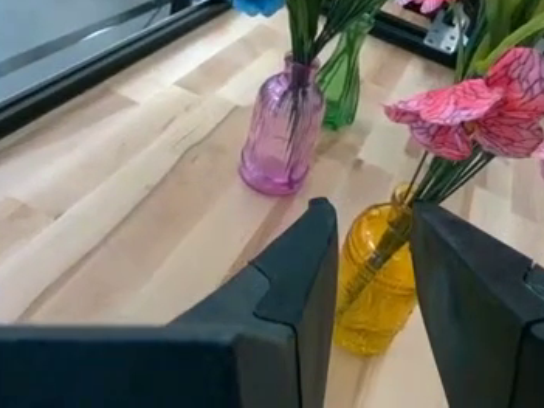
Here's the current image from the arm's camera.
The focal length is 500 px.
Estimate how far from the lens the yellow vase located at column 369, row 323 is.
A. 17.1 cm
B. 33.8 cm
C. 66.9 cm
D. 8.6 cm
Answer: B
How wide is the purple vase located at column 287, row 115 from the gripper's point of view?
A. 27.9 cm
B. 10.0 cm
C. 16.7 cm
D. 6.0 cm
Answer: D
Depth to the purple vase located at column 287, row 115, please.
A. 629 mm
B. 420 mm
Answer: B
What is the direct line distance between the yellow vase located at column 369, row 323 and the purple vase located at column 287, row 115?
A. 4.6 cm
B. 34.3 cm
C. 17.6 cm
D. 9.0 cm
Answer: C
